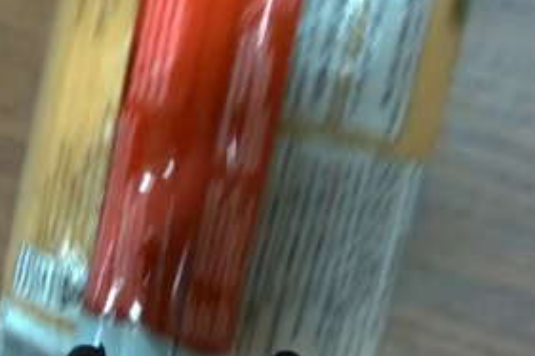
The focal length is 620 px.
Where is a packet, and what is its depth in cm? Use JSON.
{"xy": [257, 33], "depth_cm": 10.8}
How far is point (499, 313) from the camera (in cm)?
13.4
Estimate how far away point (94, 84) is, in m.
0.120
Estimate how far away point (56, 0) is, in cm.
15.7
